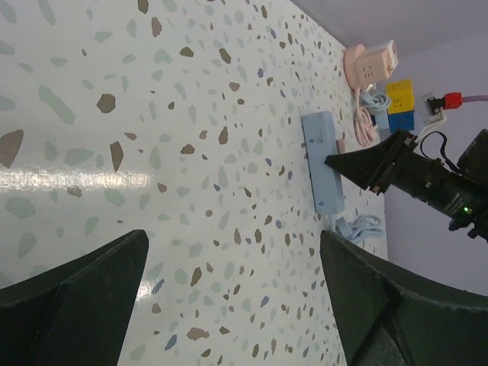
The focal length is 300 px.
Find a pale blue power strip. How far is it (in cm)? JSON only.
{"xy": [319, 130], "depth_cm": 48.9}
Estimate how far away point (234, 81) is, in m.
0.378
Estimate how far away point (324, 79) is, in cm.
58.0
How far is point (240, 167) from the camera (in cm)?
37.7
